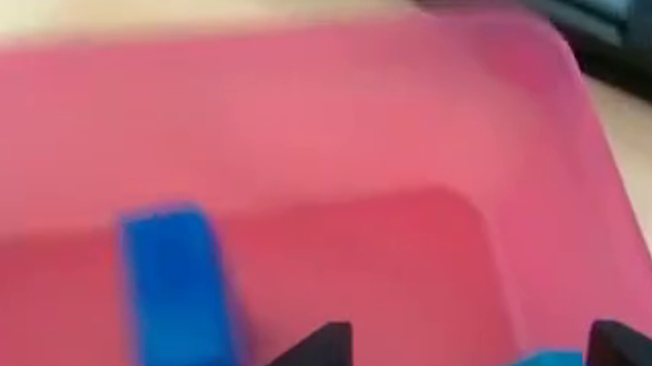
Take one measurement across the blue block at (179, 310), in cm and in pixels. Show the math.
Real span ≈ 1.7 cm
Opposite edges: (135, 317), (230, 303)
Span in the image = √((230 − 135)² + (317 − 303)²) = 96 px
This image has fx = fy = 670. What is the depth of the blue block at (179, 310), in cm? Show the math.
Distance = focal length × real span / span in the image = 670 × 1.7 / 96 = 11.9 cm
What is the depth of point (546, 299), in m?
0.202
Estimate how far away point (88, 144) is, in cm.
17.1
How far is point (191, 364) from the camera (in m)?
0.121
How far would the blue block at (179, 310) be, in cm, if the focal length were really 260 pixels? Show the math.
Distance = focal length × real span / span in the image = 260 × 1.7 / 96 = 4.6 cm
